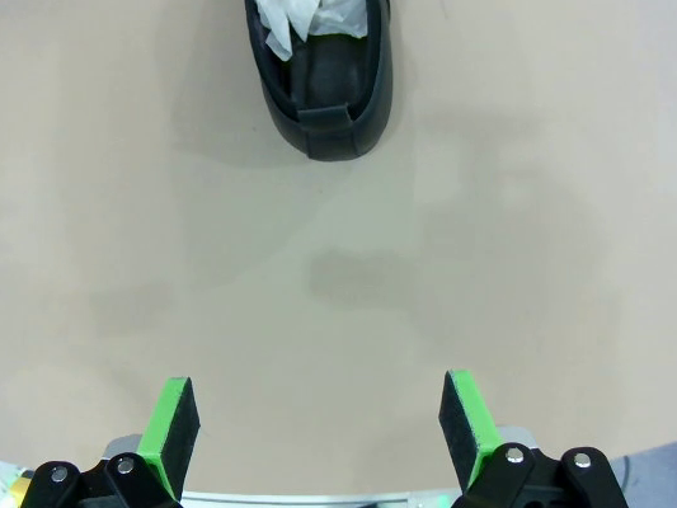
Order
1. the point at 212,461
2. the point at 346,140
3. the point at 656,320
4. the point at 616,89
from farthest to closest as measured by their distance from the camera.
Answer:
the point at 212,461 > the point at 656,320 > the point at 616,89 > the point at 346,140

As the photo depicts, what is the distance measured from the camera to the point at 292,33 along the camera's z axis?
0.259 metres

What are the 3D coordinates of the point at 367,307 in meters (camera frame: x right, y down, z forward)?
(0.021, 0.038, 0.326)

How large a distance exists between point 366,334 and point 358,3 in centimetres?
22.0

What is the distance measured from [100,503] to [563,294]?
1.052 feet

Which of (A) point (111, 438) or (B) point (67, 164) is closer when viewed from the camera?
(B) point (67, 164)

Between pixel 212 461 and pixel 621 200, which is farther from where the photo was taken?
pixel 212 461

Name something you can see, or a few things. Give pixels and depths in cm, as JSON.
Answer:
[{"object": "lone shoe", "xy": [320, 47], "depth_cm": 26.2}]

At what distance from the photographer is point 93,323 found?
1.134 ft

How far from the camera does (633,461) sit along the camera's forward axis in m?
1.270

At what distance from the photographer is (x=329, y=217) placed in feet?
1.037

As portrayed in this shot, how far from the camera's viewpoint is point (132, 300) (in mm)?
339

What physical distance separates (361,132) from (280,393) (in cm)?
21.0

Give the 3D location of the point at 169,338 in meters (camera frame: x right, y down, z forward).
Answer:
(-0.132, 0.067, 0.342)

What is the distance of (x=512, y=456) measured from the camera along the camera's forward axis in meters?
0.091

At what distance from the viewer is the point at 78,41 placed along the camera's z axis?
11.91 inches

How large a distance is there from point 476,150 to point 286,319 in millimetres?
180

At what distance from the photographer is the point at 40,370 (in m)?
0.360
